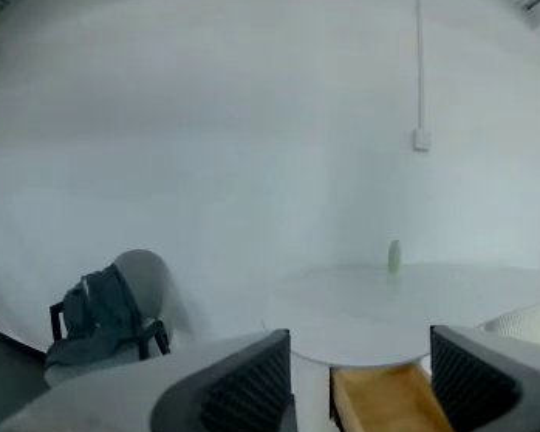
### Figure out whether the spot at pixel (277, 85) or the spot at pixel (415, 288) is nearer the camera.
spot at pixel (415, 288)

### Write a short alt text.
A gripper's view of a white room with a round table, a chair draped in dark fabric and a light wooden compartment.

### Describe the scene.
A white round table with a small pale green item on it stands near a plain white wall. To the left is a chair with dark fabric draped over it, and a wooden open-topped box or drawer is visible at the bottom between two dark gripper fingers. A white box with a conduit running up from it is mounted on the wall.

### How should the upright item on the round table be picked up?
Grip it gently around its sides and lift it straight up so it doesn't tip over.

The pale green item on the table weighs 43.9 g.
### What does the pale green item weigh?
The pale green item weighs 43.9 g.

### closer to camera: the drawer seen at (389, 411) or the small bottle seen at (395, 257)?
drawer

